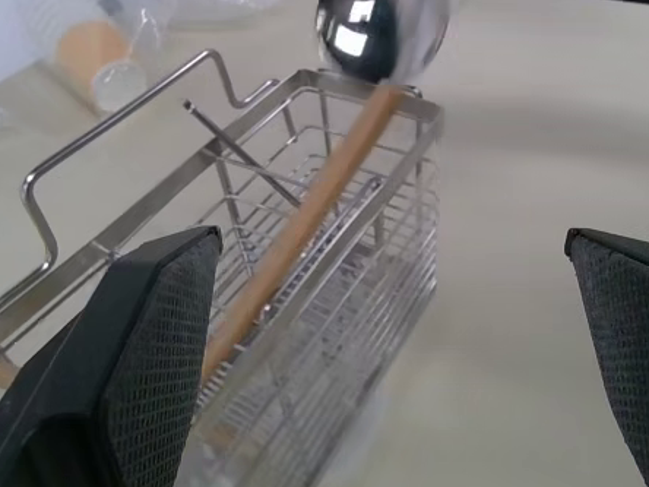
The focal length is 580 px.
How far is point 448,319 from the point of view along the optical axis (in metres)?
0.335

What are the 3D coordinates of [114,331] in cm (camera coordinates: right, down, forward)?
(-2.4, 1.0, 6.7)

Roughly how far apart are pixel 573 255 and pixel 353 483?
21.1 centimetres

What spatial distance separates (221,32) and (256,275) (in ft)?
1.788

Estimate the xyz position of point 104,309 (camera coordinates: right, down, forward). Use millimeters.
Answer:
(-26, 8, 70)

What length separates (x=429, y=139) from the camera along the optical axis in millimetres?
230

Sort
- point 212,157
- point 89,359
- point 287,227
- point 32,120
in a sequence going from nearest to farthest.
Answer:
1. point 89,359
2. point 287,227
3. point 212,157
4. point 32,120

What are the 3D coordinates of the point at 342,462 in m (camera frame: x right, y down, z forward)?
(0.009, 0.106, 0.287)

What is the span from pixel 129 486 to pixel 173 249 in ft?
0.107

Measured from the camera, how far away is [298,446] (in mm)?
284

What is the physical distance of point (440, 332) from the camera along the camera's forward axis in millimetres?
330

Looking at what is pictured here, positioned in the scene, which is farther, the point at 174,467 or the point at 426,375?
the point at 426,375

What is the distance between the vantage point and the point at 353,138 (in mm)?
148

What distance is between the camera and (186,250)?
8.7cm

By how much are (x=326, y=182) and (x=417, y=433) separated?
0.599ft

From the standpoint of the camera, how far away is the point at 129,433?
2.58 inches

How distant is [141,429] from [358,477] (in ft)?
0.768

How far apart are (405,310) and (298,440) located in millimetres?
95

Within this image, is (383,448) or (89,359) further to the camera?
(383,448)

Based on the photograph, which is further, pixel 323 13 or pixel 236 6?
pixel 236 6

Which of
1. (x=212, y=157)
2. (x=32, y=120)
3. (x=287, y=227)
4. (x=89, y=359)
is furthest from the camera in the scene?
(x=32, y=120)

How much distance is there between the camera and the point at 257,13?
0.621m

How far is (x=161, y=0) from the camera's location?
0.580 m
